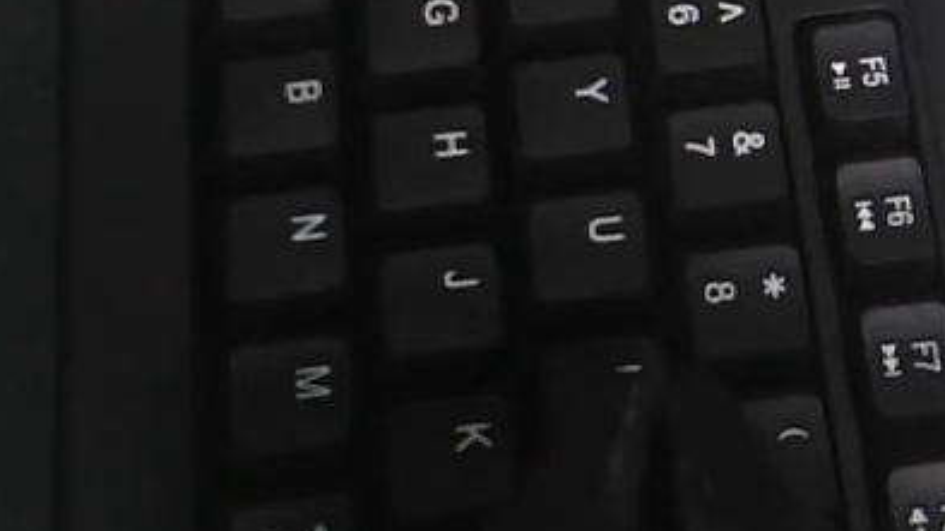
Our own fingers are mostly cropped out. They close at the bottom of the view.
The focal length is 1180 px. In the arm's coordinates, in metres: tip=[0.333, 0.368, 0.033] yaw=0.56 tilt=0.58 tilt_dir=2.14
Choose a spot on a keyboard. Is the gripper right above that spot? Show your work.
Keyboard: at (426, 22)
Going straight down, the gripper lands at: (650, 510)
Offset right in the image ~ -0.030 m
Offset up in the image ~ 0.063 m
Image right, in the arm's axes = (cos(yaw), sin(yaw)) = (cos(0.56), sin(0.56)) = (0.847, 0.531)
Image up, in the arm's axes = (-sin(yaw), cos(yaw)) = (-0.531, 0.847)
Move = offset right * image right + offset up * image up = -0.030 * (0.847, 0.531) + 0.063 * (-0.531, 0.847) = (-0.059, 0.037) m
Goal = tip + move = (0.333, 0.368) + (-0.059, 0.037) = (0.274, 0.405) m
Distance to move = sqrt((-0.059)**2 + 0.037**2) = 0.070 m
Lined up (within 0.02 m)? 0.070 >= 0.02, so no
